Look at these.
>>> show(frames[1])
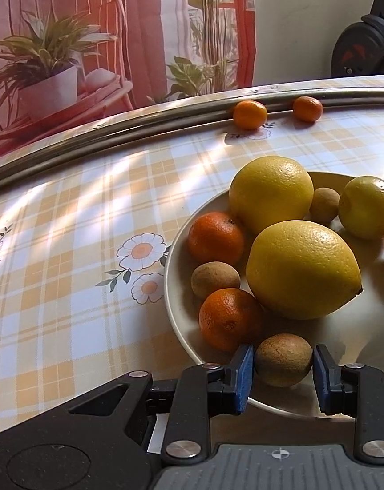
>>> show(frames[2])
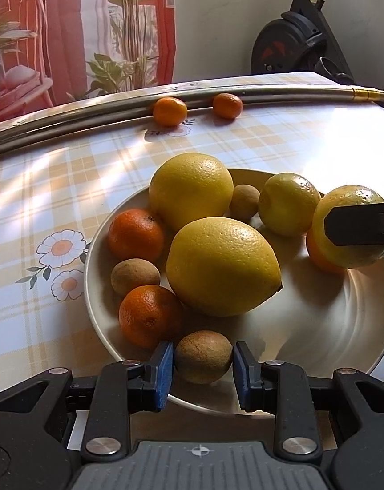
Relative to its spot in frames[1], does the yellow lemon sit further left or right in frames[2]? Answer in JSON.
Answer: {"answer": "left"}
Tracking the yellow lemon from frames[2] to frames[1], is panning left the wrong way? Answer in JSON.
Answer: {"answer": "yes"}
